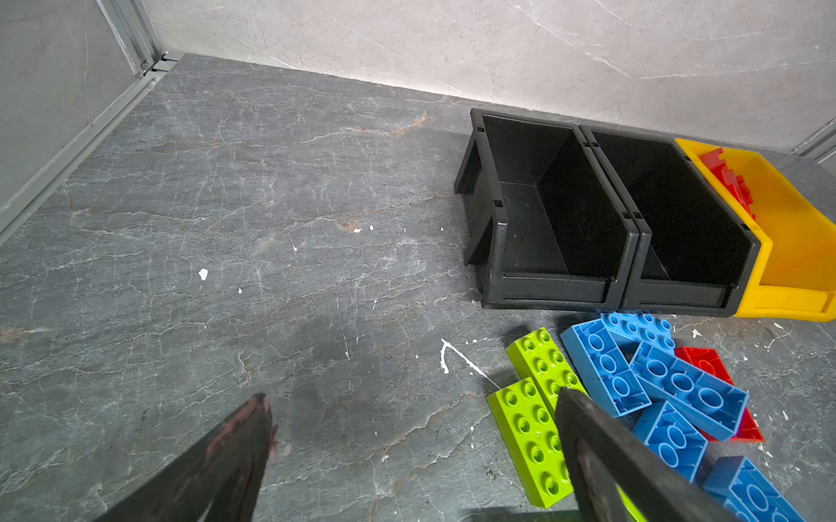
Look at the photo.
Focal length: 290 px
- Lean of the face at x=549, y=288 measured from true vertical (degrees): 36
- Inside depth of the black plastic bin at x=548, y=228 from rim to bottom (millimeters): 76
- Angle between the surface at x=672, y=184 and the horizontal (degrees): 86
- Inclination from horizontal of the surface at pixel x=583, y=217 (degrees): 89
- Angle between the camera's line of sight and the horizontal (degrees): 55
